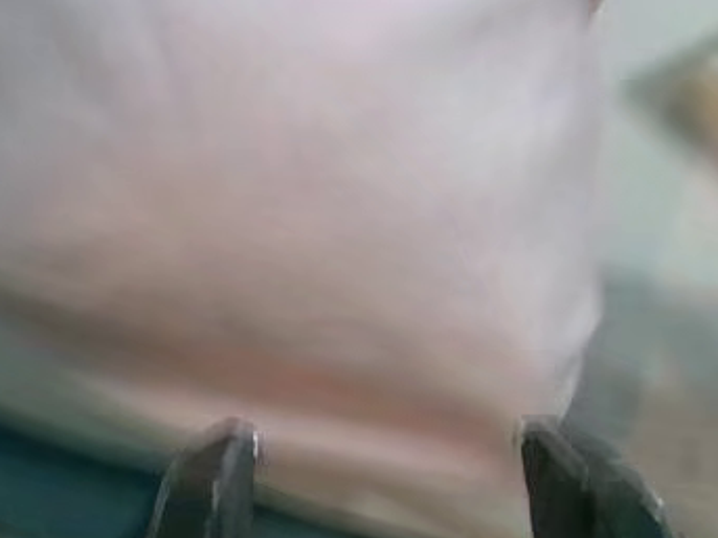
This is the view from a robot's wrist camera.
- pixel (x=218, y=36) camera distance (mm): 170
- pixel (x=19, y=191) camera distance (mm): 180
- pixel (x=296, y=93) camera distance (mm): 173
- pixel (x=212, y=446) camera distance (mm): 99
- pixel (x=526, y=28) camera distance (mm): 191
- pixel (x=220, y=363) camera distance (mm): 209
